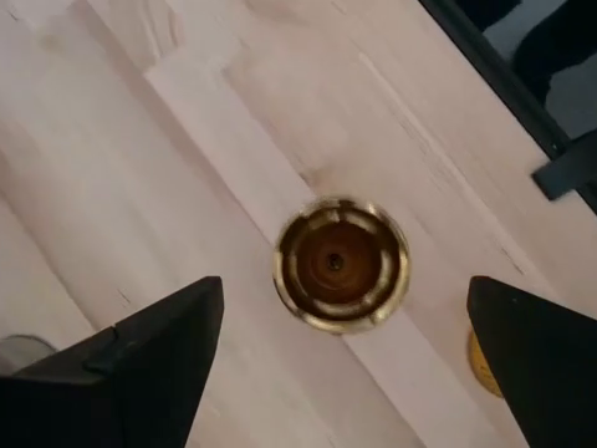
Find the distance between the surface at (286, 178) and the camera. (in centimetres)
29.7

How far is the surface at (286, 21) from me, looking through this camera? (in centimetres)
30.6

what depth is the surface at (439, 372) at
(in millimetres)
280

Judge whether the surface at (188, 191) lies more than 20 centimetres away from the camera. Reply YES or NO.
YES

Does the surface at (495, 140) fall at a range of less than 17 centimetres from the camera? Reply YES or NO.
NO

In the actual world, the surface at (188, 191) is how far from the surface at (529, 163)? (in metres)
0.251

